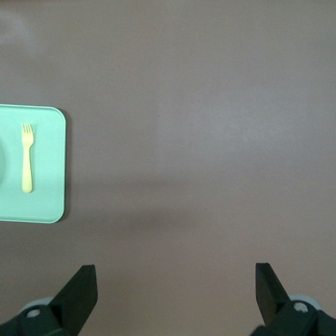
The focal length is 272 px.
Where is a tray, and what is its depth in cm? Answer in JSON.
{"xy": [46, 175], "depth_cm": 62.0}
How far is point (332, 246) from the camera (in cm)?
63.3
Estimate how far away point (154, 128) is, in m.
0.613
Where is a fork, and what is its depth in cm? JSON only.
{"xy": [28, 157], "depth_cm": 61.6}
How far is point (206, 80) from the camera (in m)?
0.605
